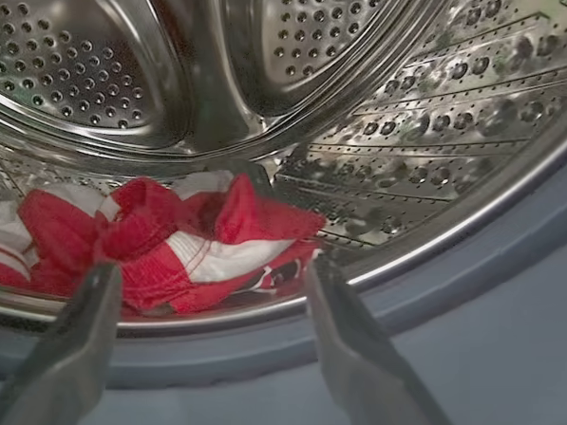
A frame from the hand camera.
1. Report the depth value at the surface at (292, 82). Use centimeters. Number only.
44.2
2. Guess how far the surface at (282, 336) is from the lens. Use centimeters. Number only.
20.4
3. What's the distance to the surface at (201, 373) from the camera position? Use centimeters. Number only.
18.6
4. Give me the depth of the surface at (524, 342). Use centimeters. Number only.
15.8
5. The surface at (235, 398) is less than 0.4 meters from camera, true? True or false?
True.
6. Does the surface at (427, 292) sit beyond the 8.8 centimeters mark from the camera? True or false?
True.
